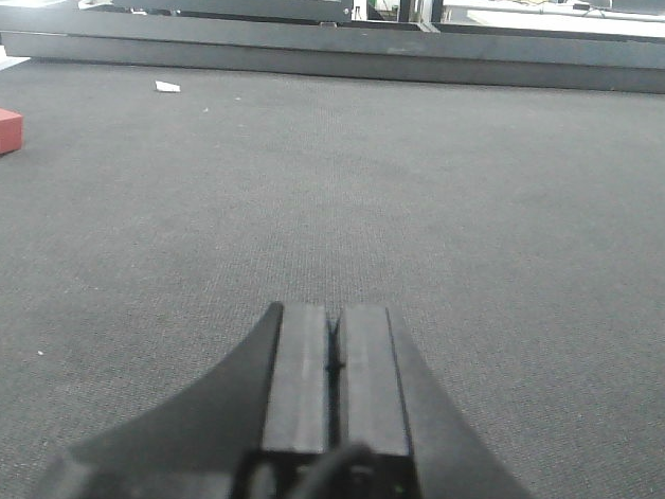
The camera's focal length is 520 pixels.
Find a small white scrap and give the pixel. x=165, y=86
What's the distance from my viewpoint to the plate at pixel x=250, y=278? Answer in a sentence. This photo doesn't show any plate.
